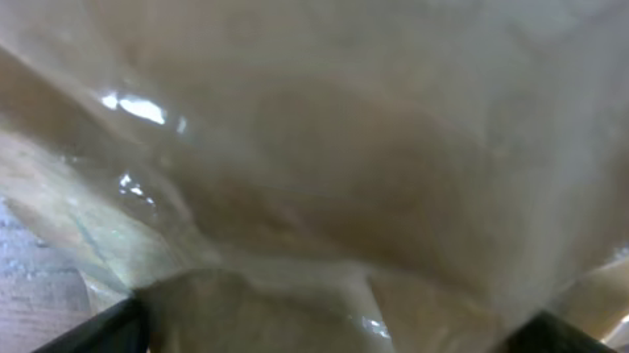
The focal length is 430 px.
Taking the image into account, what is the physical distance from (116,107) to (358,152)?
1.68 inches

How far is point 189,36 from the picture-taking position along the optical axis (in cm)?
6.9

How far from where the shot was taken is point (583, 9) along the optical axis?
0.213 ft

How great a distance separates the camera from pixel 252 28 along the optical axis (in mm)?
68

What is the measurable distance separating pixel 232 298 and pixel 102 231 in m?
0.03

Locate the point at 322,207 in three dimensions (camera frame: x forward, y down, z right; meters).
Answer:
(0.082, 0.006, 0.002)

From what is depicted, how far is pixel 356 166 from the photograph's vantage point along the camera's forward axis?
0.08m

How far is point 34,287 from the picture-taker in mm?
95

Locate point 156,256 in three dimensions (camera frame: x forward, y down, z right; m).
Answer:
(0.088, 0.016, -0.032)

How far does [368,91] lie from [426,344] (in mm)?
58

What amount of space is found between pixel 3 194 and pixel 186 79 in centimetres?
4.5

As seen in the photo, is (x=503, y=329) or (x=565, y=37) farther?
(x=503, y=329)

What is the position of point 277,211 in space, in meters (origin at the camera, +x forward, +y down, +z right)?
(0.082, 0.007, -0.007)

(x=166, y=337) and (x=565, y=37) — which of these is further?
(x=166, y=337)

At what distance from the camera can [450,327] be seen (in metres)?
0.09

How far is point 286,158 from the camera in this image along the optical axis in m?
0.08

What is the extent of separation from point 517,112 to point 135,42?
0.07m

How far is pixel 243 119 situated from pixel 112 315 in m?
0.05

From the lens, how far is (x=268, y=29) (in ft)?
0.22

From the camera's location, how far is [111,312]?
0.277 feet
